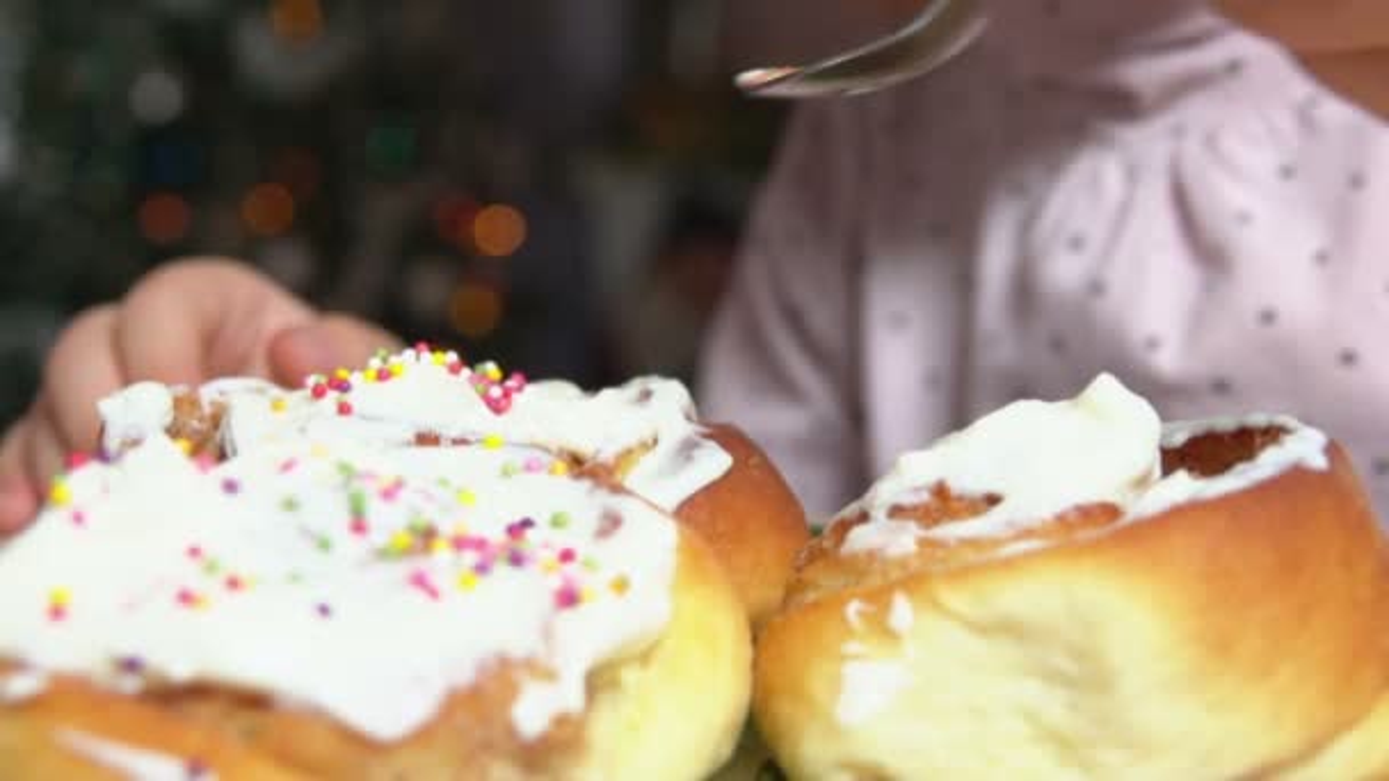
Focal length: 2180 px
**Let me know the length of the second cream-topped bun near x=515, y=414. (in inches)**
3.3 in.

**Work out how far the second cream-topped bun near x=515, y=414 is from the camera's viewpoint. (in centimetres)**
26.5 cm.

